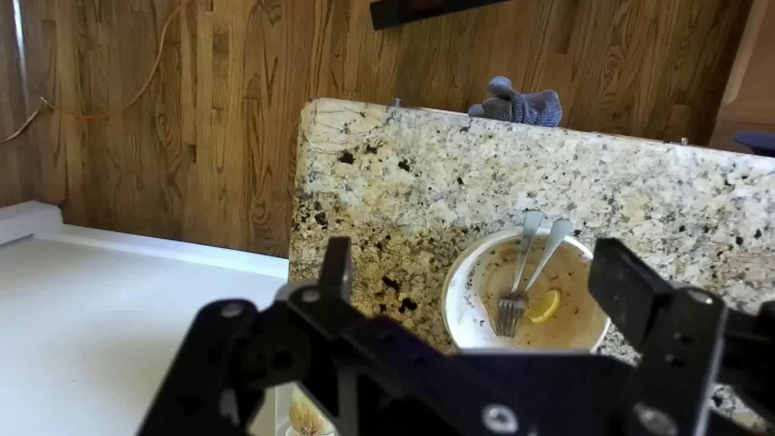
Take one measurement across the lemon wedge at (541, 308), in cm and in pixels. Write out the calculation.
Actual span ~ 5.6 cm
Opposite edges: (530, 320), (559, 291)
Apparent span = sqrt((559 - 530)**2 + (320 - 291)**2) = 41 px
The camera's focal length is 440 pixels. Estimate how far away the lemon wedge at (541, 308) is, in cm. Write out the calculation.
Depth = focal length * actual span / apparent span = 440 * 5.6 / 41 = 60.1 cm
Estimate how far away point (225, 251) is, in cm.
168.1
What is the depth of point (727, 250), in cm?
57.0
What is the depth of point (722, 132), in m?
1.185
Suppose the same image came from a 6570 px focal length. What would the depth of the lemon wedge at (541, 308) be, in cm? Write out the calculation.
Depth = focal length * actual span / apparent span = 6570 * 5.6 / 41 = 897.4 cm
